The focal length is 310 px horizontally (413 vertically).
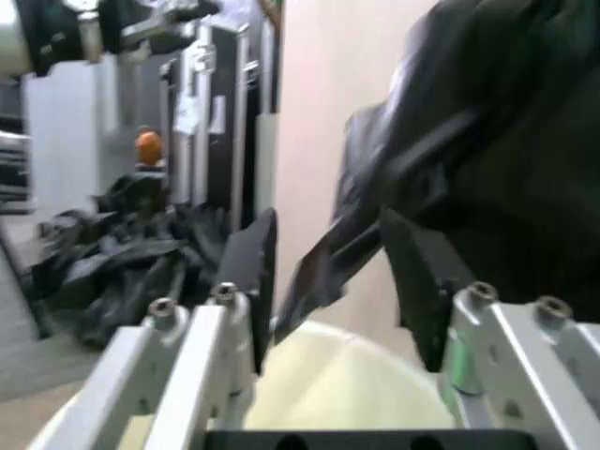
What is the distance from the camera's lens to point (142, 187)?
1.18 meters

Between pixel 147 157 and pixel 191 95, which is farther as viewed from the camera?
pixel 147 157

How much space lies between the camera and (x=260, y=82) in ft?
4.62

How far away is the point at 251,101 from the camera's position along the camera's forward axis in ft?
4.57

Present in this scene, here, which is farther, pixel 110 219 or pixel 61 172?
pixel 61 172

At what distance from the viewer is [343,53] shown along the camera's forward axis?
612 mm

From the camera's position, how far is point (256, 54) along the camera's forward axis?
1.38 metres

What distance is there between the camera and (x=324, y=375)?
0.29 metres

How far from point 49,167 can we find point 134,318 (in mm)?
955

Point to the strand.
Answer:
(323, 262)

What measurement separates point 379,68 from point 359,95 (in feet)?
0.17

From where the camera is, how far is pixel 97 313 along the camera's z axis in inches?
29.19

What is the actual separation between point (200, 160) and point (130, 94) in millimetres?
714

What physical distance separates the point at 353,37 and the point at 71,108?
1.28 meters

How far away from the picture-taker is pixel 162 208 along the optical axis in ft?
3.93

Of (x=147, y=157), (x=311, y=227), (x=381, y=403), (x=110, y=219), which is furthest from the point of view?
(x=147, y=157)

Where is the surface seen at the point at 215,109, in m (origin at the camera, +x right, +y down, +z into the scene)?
(-0.306, -0.331, 1.140)

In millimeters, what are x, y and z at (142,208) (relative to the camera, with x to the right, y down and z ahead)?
(-586, -53, 1157)
